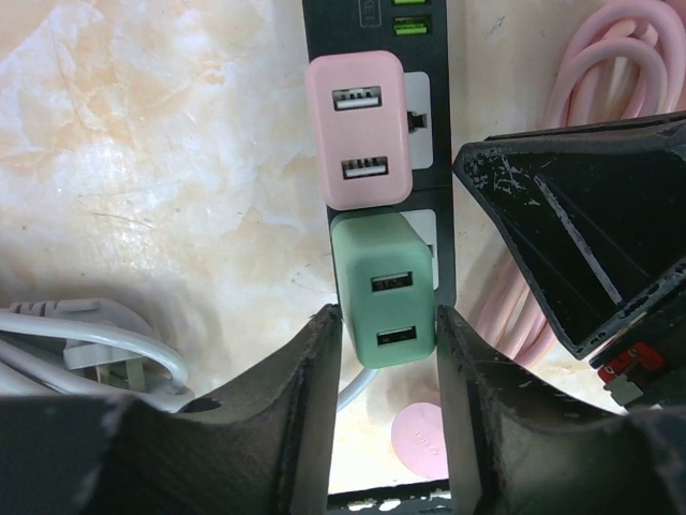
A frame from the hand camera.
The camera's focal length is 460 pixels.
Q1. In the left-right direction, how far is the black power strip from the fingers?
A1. 12mm to the left.

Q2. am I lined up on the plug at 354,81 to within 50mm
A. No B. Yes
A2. A. No

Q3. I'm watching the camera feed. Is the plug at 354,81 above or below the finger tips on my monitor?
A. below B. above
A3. B. above

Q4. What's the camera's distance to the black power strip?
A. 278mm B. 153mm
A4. B. 153mm

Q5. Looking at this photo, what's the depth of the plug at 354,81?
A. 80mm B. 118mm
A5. B. 118mm

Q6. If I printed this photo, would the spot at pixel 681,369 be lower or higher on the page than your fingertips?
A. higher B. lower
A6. B. lower

